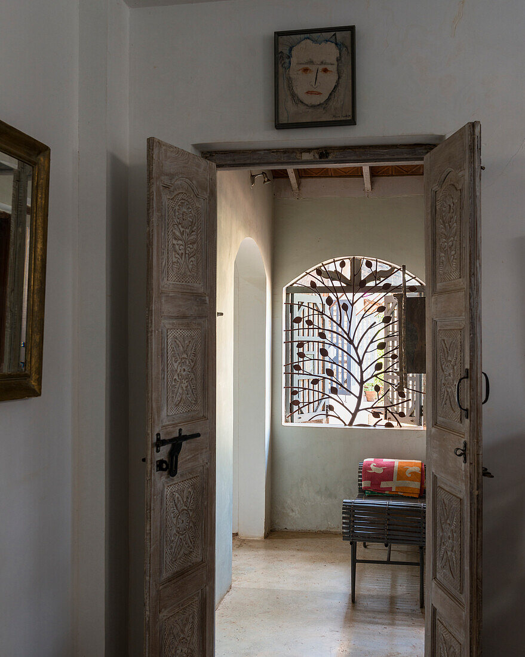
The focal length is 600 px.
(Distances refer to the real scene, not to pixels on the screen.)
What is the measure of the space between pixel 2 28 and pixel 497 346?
7.82ft

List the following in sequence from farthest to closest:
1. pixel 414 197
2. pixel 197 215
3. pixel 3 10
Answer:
pixel 414 197 > pixel 197 215 > pixel 3 10

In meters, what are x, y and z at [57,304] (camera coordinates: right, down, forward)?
(-0.89, -0.10, 2.61)

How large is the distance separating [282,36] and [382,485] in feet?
11.0

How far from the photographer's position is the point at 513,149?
269 cm

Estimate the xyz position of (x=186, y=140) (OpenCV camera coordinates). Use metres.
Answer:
(-0.37, -0.92, 2.92)

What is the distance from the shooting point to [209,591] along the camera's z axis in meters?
2.82

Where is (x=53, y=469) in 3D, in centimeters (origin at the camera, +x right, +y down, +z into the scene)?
(-89, 60, 255)

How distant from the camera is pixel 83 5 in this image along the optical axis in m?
2.76

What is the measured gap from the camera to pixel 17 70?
7.44ft

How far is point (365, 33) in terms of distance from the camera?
280cm

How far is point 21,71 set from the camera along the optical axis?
2.30m

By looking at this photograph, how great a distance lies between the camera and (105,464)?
272 cm

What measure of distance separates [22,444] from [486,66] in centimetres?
257

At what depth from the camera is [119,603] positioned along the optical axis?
2.81m

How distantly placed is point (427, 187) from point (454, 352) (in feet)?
2.57

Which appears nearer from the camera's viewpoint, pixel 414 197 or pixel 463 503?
pixel 463 503

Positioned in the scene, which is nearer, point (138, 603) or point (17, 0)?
point (17, 0)

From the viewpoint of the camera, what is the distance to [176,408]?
262 cm

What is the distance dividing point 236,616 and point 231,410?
4.60 ft

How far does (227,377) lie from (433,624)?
87.6 inches

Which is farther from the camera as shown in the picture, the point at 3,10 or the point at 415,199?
the point at 415,199

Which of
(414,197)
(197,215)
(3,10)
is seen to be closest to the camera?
(3,10)
